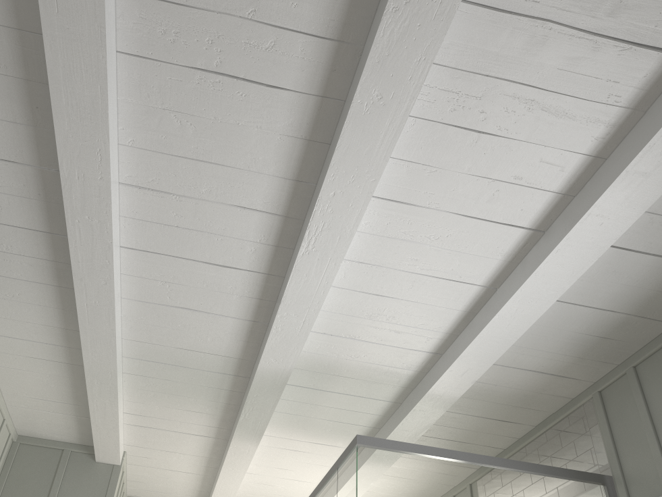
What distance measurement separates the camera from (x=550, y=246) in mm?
2166

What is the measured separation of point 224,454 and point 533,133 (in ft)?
9.95

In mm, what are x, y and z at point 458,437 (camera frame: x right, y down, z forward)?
(757, 1128, 3621)

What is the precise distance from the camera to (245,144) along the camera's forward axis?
1.94 meters

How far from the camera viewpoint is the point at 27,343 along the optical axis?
9.78ft

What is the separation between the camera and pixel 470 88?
1.76 meters

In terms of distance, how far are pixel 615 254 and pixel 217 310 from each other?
164 centimetres

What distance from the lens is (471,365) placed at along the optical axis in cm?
278

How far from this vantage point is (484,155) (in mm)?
1951

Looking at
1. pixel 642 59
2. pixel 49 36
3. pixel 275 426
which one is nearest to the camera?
pixel 49 36

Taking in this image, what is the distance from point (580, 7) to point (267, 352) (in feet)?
6.12

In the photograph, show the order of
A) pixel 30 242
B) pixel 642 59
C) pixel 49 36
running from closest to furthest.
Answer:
pixel 49 36 → pixel 642 59 → pixel 30 242

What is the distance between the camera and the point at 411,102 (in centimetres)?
169

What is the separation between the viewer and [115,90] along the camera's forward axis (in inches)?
69.3

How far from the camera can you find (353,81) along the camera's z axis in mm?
1726

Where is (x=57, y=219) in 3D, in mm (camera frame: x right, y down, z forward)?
(-1060, -114, 2239)

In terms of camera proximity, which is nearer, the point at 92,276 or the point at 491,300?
the point at 92,276

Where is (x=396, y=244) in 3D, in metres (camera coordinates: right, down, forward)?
(0.25, -0.02, 2.29)

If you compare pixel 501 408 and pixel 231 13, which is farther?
pixel 501 408

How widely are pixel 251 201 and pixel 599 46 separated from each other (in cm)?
117

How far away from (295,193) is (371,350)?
1101mm

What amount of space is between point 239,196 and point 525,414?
2157mm

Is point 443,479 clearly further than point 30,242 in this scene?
Yes
